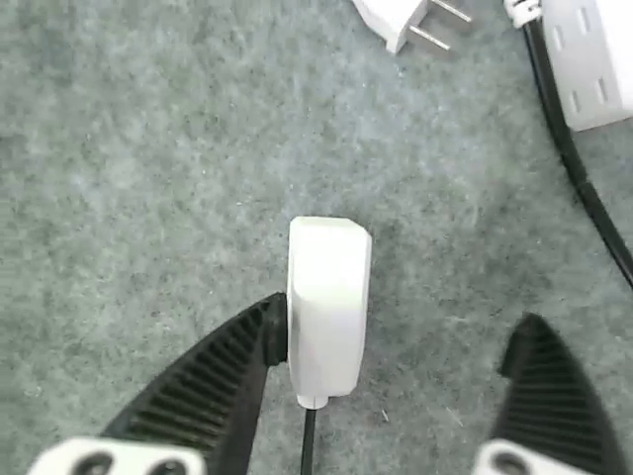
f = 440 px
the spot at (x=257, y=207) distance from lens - 5.9in.
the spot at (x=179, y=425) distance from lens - 3.2in.
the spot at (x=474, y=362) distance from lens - 6.3in.
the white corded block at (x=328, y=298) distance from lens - 4.8in.
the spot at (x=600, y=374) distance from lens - 6.4in.
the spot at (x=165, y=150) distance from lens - 5.8in.
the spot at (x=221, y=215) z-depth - 5.9in.
